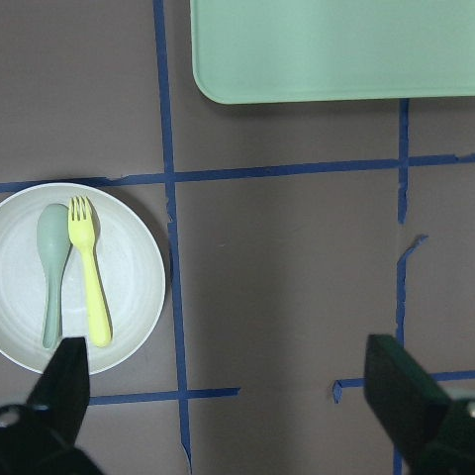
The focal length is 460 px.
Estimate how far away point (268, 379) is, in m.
0.502
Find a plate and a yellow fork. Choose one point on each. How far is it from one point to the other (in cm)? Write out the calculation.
Plate: at (4, 281), depth ≈ 47.7 cm
Yellow fork: at (81, 233), depth ≈ 45.1 cm
Offset in the image plane ≈ 9.9 cm
Depth offset = 47.7 − 45.1 = 2.6 cm
Total distance = √(offset in the image plane² + depth offset²) = √(9.9² + 2.6²) = 10.2 cm
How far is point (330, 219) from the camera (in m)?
0.474
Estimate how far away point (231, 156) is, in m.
0.462
